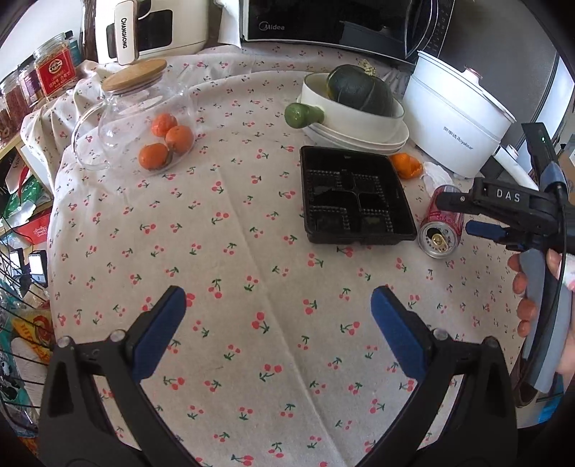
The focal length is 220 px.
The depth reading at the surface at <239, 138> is 28cm.
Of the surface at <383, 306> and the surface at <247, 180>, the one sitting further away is the surface at <247, 180>.
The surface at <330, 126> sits 24cm from the camera.
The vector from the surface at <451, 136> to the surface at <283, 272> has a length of 34cm.
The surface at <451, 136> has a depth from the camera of 25cm.
